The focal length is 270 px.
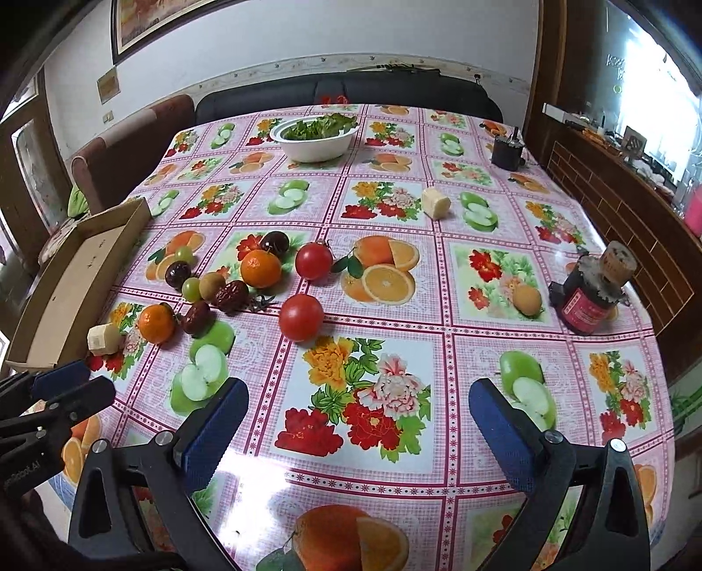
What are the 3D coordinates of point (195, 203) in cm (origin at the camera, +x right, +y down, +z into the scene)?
(-25.1, -15.3, 34.4)

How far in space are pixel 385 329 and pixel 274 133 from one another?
0.382 metres

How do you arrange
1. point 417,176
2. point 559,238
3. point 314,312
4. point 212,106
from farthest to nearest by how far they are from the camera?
point 212,106, point 417,176, point 559,238, point 314,312

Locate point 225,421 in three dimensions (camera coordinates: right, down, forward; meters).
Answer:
(-0.049, 0.044, 0.084)

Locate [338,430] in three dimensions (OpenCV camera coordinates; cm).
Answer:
(-1.2, 7.9, 15.5)

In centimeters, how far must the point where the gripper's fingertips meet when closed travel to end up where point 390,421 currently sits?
5.2

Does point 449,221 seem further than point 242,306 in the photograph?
Yes

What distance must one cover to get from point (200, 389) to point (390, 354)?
0.480ft

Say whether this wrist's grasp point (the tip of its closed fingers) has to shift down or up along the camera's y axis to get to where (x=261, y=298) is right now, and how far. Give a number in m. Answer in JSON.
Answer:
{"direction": "up", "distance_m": 0.040}

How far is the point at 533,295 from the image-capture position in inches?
7.95

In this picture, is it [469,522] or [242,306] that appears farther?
[242,306]

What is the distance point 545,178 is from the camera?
39.8 cm

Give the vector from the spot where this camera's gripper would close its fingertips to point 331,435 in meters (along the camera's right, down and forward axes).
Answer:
(-0.017, 0.046, 0.023)

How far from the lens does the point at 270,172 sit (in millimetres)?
386

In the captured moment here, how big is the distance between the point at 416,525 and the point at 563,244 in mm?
349

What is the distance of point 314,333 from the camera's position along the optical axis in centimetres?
19.0

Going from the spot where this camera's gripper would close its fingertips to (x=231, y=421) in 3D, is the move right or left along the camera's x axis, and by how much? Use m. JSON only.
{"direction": "left", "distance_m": 0.050}

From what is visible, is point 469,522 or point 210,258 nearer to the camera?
point 469,522

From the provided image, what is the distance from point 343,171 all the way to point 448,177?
160 millimetres

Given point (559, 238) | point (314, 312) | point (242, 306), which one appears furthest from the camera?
point (559, 238)

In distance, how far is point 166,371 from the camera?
7.02 inches

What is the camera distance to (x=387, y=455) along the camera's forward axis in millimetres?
143

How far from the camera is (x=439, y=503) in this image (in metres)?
0.120

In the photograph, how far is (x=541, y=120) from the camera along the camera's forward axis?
3.330 ft

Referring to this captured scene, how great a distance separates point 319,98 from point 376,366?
150.3cm

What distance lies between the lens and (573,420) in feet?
0.474

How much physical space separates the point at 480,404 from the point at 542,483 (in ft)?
0.165
